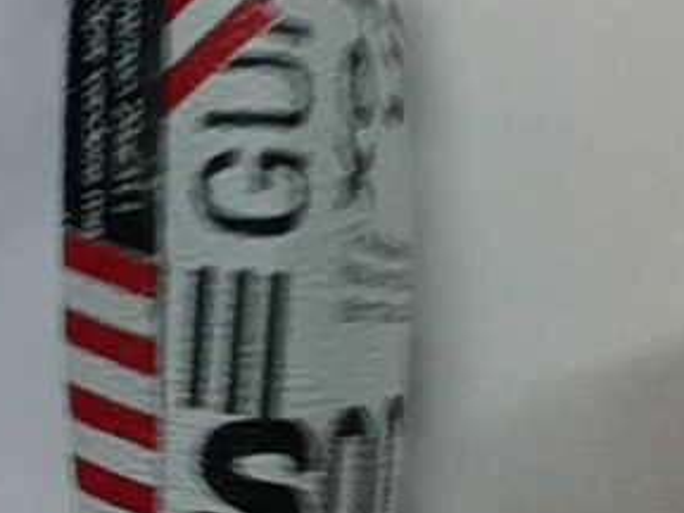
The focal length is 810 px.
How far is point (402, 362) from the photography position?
0.097m

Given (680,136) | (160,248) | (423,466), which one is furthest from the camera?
(423,466)

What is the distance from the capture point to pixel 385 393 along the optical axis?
0.304ft

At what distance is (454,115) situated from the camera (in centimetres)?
12.7

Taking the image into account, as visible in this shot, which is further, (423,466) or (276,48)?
(423,466)

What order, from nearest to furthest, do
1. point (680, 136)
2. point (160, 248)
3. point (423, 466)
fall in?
point (160, 248) → point (680, 136) → point (423, 466)

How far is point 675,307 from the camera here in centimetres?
10.6

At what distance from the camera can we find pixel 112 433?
8.1cm

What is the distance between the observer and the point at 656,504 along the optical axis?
106 millimetres

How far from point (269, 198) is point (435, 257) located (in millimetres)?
55

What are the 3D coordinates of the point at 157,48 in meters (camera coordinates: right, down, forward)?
(-0.018, -0.021, 0.078)

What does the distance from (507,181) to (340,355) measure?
5.1 centimetres

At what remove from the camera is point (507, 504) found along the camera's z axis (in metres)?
0.120

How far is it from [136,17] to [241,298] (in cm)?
3.1

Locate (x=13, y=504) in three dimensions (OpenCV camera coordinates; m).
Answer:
(-0.089, 0.070, 0.203)

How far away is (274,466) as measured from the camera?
3.13 inches

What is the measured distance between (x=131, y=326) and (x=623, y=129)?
2.88 inches

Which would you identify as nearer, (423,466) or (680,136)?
(680,136)

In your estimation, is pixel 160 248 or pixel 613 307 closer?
pixel 160 248

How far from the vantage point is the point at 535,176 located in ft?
0.390

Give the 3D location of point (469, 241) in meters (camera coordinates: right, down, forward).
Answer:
(0.020, -0.002, 0.125)
